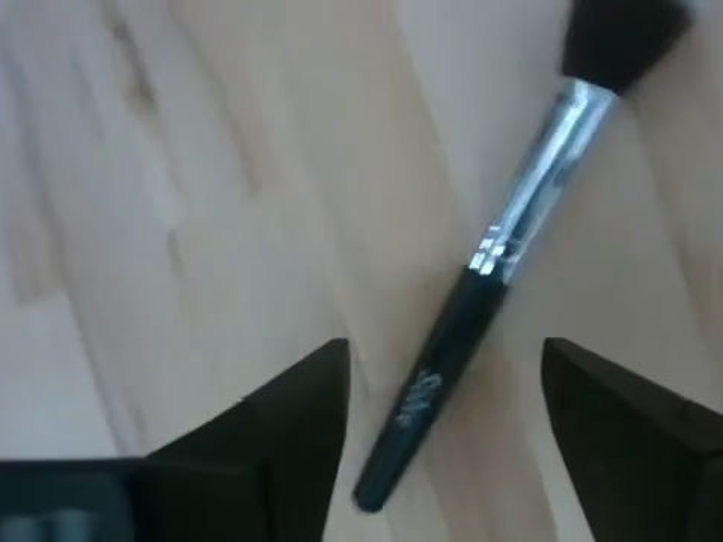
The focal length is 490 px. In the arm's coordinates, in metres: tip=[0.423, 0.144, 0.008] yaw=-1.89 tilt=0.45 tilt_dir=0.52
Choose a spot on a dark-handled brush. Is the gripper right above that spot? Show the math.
Dark-handled brush: at (622, 30)
Spot straight below the gripper: (461, 355)
Offset right in the image ≈ 0.034 m
Offset up in the image ≈ 0.070 m
Image right, in the arm's axes = (cos(yaw), sin(yaw)) = (cos(-1.89), sin(-1.89)) = (-0.314, -0.949)
Image up, in the arm's axes = (-sin(yaw), cos(yaw)) = (0.949, -0.314)
Move = offset right × image right + offset up × image up = 0.034 × (-0.314, -0.949) + 0.070 × (0.949, -0.314) = (0.056, -0.054) m
New position = tip + move = (0.423, 0.144) + (0.056, -0.054) = (0.479, 0.090) m
Length of the move = √(0.056² + (-0.054)²) = 0.078 m
Lined up (within 0.02 m)? 0.078 ≥ 0.02, so no
